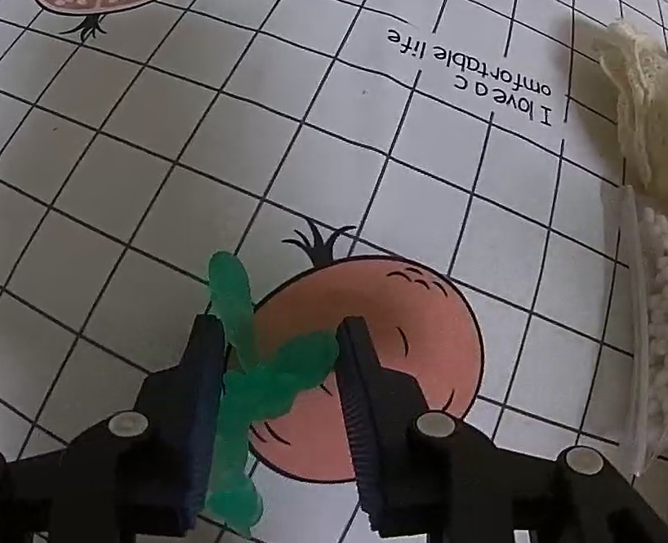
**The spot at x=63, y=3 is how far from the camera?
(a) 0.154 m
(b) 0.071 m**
(a) 0.154 m

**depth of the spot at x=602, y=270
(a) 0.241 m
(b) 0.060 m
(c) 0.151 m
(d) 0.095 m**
(c) 0.151 m

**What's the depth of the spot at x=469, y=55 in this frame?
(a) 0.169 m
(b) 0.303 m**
(a) 0.169 m

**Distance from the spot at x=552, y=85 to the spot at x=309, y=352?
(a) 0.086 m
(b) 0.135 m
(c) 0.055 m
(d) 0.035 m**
(b) 0.135 m

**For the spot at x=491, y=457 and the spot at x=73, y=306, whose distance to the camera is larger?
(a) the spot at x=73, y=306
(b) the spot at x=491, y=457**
(a) the spot at x=73, y=306

